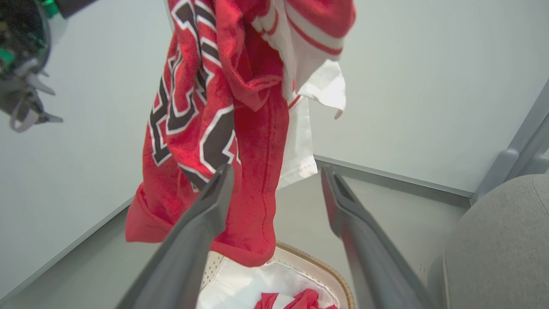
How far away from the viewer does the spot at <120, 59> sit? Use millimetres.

591 millimetres

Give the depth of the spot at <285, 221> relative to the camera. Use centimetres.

71 centimetres

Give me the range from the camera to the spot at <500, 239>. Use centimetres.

30 centimetres

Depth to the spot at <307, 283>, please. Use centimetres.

44 centimetres

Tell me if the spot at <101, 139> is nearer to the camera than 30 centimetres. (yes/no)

No

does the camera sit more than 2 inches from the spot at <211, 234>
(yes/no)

Yes

